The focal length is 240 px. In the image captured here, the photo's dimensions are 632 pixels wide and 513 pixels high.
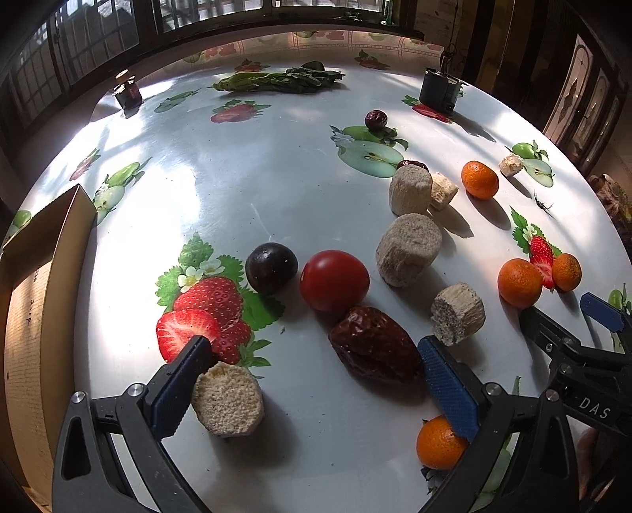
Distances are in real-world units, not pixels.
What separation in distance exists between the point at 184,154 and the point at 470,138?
0.334 metres

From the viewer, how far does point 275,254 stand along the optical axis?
0.378 ft

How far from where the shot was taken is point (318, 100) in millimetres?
258

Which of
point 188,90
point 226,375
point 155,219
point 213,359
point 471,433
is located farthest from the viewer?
point 188,90

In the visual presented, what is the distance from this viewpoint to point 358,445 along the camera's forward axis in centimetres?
8.7

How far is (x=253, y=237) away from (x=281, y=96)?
247 mm

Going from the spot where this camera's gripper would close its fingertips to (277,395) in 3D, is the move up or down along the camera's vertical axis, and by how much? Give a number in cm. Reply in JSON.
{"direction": "down", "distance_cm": 2.5}

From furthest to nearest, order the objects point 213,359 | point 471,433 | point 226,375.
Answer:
point 213,359 → point 226,375 → point 471,433

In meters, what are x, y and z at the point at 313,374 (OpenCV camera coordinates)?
(-0.001, 0.051, 0.106)

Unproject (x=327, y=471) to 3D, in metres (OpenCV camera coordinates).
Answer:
(0.006, 0.094, 0.081)

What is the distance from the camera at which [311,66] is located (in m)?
0.280

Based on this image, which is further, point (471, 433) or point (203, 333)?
point (203, 333)

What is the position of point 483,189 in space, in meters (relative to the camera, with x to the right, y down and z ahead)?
(0.135, -0.061, 0.153)

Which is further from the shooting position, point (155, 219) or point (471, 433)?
point (155, 219)

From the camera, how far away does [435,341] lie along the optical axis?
97mm

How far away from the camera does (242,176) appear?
0.174 meters

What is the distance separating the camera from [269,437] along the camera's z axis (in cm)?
8.9

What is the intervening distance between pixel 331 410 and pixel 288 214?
0.118 metres

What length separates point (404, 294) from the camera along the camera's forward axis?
12.7 centimetres

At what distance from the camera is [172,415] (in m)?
0.064

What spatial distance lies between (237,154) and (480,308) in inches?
8.40

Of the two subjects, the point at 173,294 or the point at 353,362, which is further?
the point at 173,294

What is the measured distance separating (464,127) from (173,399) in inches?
15.69

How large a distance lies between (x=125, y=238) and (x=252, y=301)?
4.79 inches

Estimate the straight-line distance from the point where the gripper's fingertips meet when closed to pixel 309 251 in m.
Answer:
0.044

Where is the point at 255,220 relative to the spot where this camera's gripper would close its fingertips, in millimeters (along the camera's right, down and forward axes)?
(-38, -64, 21)

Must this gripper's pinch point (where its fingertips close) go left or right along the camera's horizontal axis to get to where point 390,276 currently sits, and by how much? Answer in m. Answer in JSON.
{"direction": "right", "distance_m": 0.040}
